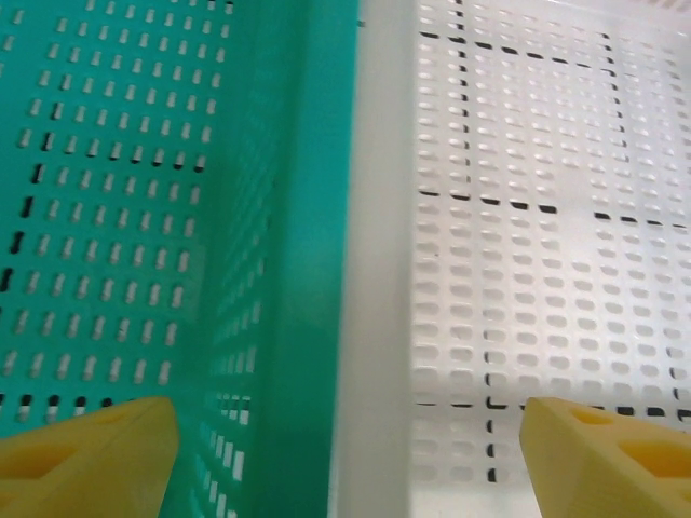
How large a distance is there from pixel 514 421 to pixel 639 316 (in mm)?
88

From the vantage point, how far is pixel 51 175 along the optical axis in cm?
17.6

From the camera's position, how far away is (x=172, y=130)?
19.2cm

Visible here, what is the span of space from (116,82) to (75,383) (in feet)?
0.44

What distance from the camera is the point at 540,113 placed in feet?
0.77

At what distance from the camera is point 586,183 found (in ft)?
0.74

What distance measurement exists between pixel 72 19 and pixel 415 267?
0.20 metres

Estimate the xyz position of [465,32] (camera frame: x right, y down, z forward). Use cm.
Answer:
(6.9, -12.9, 23.9)

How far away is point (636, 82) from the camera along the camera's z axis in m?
0.26

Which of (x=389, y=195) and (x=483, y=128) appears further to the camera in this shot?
(x=483, y=128)

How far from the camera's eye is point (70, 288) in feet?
0.54

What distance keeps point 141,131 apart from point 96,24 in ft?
0.20

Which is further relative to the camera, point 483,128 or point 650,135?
point 650,135

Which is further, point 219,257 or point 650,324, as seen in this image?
point 650,324

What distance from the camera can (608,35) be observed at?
26.1 centimetres

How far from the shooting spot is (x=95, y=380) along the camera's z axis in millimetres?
158

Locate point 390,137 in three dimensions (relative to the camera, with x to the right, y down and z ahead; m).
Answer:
(0.023, -0.061, 0.212)
